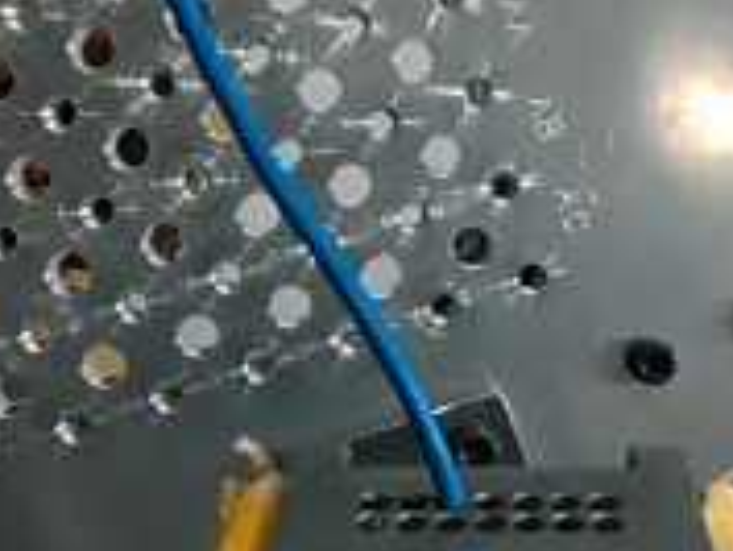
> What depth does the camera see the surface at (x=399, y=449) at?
Approx. 25.8 cm.
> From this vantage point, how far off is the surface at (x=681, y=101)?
Approx. 25.8 cm.
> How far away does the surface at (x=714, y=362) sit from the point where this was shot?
Approx. 26.4 cm.
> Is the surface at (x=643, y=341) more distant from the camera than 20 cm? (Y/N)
Y.
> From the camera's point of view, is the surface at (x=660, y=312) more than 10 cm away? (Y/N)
Y.
